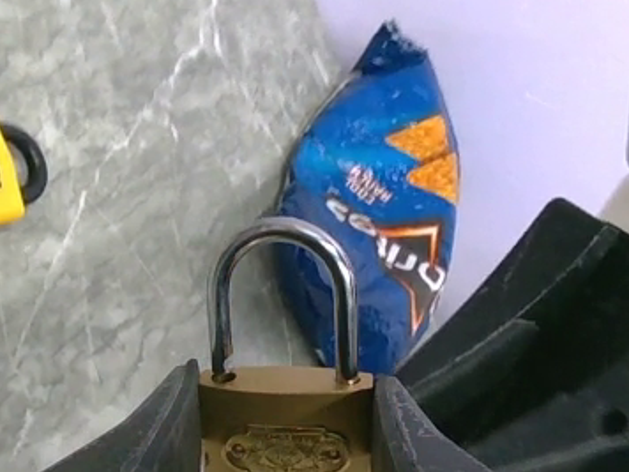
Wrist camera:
the point at (363, 182) depth from viewpoint (centimetres): 51.5
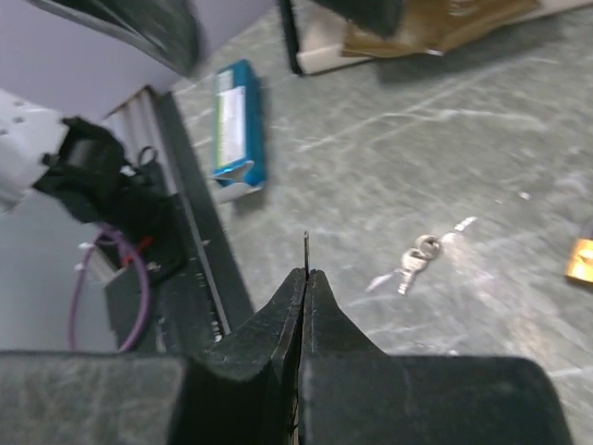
the point at (258, 269) depth from viewpoint (centimetres): 43.6
